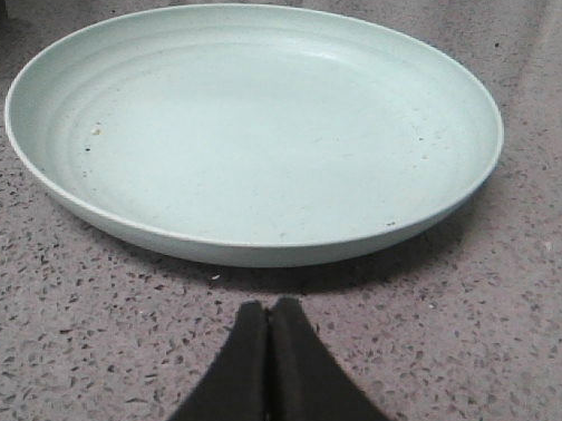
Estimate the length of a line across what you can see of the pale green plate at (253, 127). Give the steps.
Actual size: about 18.3 cm
Edge pixels: (7, 135), (503, 135)
Size in pixels = 503 - 7 = 496 px
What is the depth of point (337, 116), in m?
0.266
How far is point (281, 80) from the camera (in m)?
0.293
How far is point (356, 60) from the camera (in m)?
0.298
